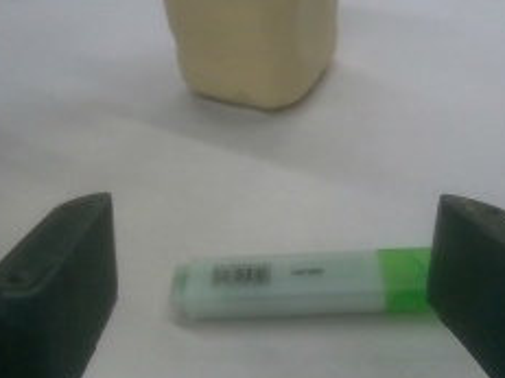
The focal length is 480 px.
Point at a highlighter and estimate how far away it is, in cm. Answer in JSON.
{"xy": [363, 282], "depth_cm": 17.4}
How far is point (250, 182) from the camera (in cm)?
24.5
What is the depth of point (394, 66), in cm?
30.4
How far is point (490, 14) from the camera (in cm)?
33.5
